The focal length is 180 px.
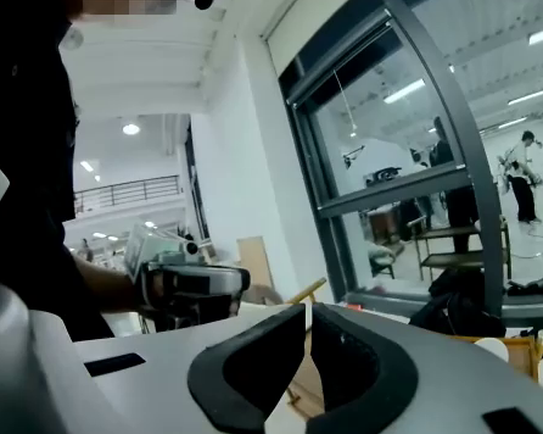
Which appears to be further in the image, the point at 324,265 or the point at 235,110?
the point at 235,110

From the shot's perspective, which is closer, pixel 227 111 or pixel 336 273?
pixel 336 273

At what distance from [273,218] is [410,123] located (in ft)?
2.929

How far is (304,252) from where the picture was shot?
1092 millimetres

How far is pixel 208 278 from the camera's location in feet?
0.601

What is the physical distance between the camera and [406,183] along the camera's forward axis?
0.644 m

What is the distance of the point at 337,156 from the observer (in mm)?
1058

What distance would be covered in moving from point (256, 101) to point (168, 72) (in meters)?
1.456

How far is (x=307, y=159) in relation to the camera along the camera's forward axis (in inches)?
45.34

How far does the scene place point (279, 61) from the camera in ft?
3.643

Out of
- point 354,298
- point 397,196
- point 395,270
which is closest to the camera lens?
point 397,196

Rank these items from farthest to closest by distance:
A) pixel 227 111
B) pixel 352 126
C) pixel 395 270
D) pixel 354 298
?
1. pixel 227 111
2. pixel 395 270
3. pixel 354 298
4. pixel 352 126

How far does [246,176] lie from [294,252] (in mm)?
667

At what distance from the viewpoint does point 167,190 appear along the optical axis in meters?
5.768

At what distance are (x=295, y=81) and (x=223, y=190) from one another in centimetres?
122.9

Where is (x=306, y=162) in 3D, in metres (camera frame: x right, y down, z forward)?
(0.222, -0.357, 1.160)

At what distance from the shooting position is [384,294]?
984 mm

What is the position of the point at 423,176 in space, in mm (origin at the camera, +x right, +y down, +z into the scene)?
(599, -167, 573)

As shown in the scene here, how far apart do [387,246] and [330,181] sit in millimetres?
725

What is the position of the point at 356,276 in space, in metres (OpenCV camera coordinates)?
(0.618, 0.446, 1.234)

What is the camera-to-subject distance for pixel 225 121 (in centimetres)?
155.1

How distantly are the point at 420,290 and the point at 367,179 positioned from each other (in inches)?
30.54

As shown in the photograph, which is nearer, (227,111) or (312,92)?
(312,92)
